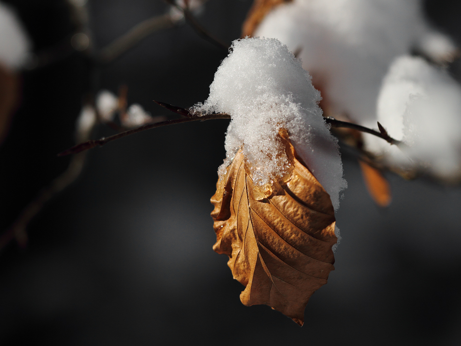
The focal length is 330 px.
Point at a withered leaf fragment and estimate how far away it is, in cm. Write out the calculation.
Pixel: (276, 235)
Edge pixels: (240, 151), (301, 325)
Size in pixels = sqrt((301 - 240)^2 + (325 - 151)^2) = 184 px
Physical size ≈ 5.8 cm
Distance from the camera = focal length * physical size / size in pixels = 330 * 5.8 / 184 = 10.4 cm
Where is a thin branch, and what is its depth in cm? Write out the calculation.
Pixel: (209, 117)
Edge pixels: (60, 153), (400, 142)
Size in pixels = sqrt((400 - 60)^2 + (153 - 142)^2) = 340 px
Physical size ≈ 9.7 cm
Distance from the camera = focal length * physical size / size in pixels = 330 * 9.7 / 340 = 9.4 cm
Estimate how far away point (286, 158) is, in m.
0.099
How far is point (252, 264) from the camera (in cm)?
10.5
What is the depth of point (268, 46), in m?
0.098
